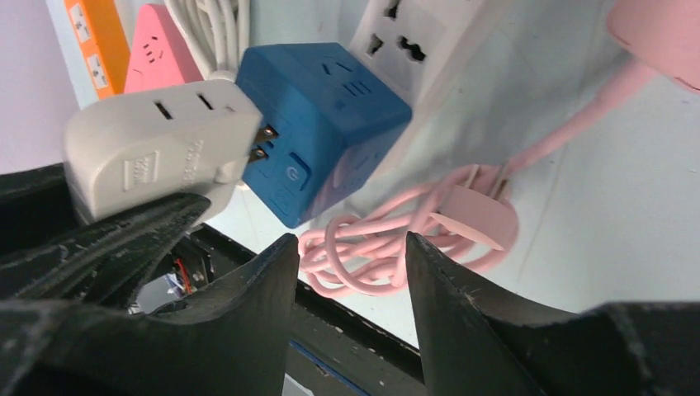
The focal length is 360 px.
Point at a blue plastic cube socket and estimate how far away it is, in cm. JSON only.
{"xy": [336, 115], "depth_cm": 13.9}
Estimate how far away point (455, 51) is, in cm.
15.3
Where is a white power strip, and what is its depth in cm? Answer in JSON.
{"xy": [418, 37], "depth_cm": 15.8}
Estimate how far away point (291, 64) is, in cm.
14.6
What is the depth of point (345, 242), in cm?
26.0
